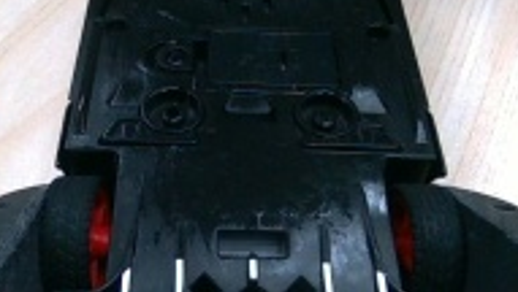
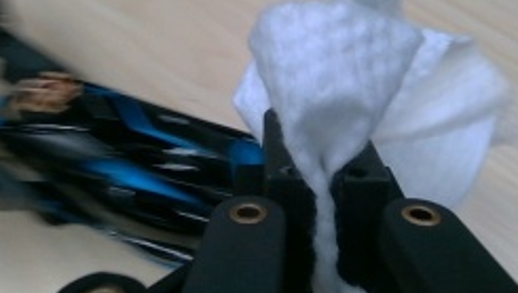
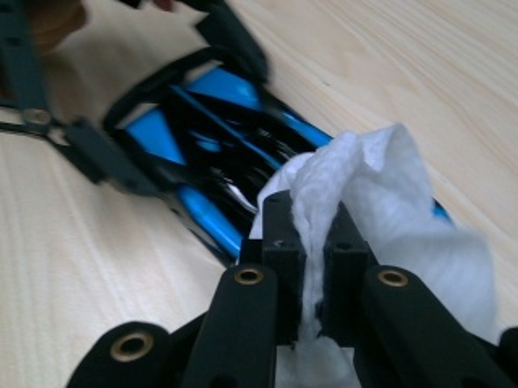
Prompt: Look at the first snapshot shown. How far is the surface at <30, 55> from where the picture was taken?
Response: 0.168 m

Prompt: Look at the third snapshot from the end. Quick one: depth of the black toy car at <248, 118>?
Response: 0.093 m

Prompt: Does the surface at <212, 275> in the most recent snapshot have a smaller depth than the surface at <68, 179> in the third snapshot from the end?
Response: No

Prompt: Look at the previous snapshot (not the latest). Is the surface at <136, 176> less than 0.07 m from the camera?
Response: No

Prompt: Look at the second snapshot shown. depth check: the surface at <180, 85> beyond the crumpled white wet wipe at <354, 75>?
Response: Yes

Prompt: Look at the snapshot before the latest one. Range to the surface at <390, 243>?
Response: 0.068 m

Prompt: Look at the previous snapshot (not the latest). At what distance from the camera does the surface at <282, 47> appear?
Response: 0.092 m

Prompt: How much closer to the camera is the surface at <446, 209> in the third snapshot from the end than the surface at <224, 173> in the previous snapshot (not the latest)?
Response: 0.035 m

